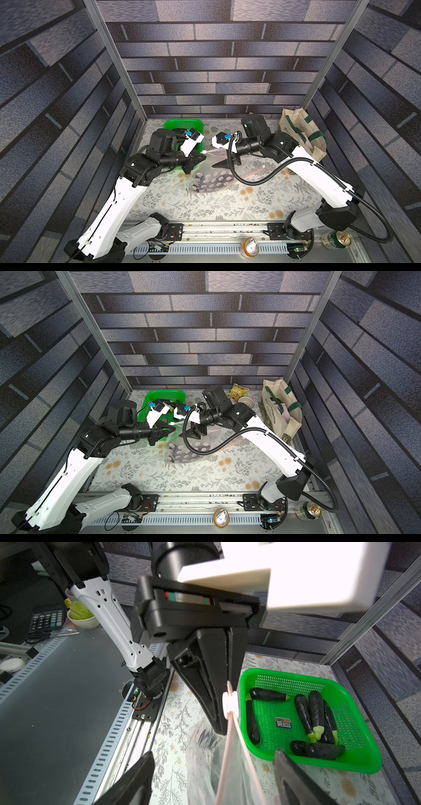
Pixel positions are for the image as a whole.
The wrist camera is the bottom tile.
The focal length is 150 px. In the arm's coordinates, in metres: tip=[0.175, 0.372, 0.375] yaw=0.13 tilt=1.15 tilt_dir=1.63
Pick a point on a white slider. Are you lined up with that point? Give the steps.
White slider: at (229, 704)
Going straight down, the gripper lands at: (193, 791)
Error right in the image ≈ 0.011 m
Error up in the image ≈ 0.033 m
Image right, in the arm's axes = (cos(yaw), sin(yaw)) = (cos(0.13), sin(0.13)) = (0.992, 0.130)
Image up, in the arm's axes = (-sin(yaw), cos(yaw)) = (-0.130, 0.992)
Move = error right · image right + error up · image up = 0.011 · (0.992, 0.130) + 0.033 · (-0.130, 0.992) = (0.007, 0.034) m
New position = tip + move = (0.175, 0.372) + (0.007, 0.034) = (0.182, 0.406) m
Distance to move = √(0.007² + 0.034²) = 0.035 m
Lined up (within 0.02 m)? 0.035 ≥ 0.02, so no
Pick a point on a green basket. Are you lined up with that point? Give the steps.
Green basket: at (251, 676)
Going straight down, the gripper lands at: (193, 791)
Error right in the image ≈ 0.167 m
Error up in the image ≈ 0.294 m
Image right, in the arm's axes = (cos(yaw), sin(yaw)) = (cos(0.13), sin(0.13)) = (0.992, 0.130)
Image up, in the arm's axes = (-sin(yaw), cos(yaw)) = (-0.130, 0.992)
Move = error right · image right + error up · image up = 0.167 · (0.992, 0.130) + 0.294 · (-0.130, 0.992) = (0.127, 0.313) m
New position = tip + move = (0.175, 0.372) + (0.127, 0.313) = (0.302, 0.685) m
Distance to move = √(0.127² + 0.313²) = 0.338 m
Lined up (within 0.02 m)? 0.338 ≥ 0.02, so no
